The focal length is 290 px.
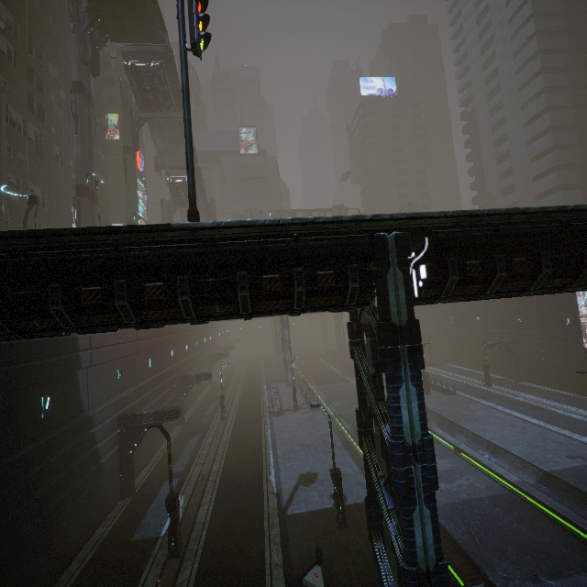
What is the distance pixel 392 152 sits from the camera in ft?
243

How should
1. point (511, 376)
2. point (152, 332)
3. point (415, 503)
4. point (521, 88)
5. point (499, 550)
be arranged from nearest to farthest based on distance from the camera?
1. point (415, 503)
2. point (499, 550)
3. point (152, 332)
4. point (511, 376)
5. point (521, 88)

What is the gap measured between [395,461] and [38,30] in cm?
5097

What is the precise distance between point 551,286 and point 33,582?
20816mm

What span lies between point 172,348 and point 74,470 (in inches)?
690

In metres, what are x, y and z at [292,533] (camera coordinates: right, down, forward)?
(-0.06, 11.18, 13.68)

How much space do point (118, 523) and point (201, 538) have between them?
16.9 ft

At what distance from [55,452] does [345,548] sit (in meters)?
13.1

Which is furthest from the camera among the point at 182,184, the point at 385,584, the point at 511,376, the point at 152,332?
the point at 182,184

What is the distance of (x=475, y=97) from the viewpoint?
5647 cm

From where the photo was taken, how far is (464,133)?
60188 mm

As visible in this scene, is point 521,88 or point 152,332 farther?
point 521,88

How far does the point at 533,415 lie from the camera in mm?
24625

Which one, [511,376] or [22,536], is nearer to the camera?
[22,536]

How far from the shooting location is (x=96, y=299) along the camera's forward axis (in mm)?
6531

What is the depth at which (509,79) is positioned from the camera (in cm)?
4903

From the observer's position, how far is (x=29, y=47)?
29.0 meters

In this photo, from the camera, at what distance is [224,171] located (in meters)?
69.0

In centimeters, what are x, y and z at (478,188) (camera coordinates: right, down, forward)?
(3662, -2081, 5816)

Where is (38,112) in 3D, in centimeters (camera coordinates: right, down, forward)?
(-2565, -1826, 2958)

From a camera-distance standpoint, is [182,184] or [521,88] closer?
[182,184]

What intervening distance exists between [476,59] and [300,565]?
78453 millimetres

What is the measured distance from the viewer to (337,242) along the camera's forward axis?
7027mm
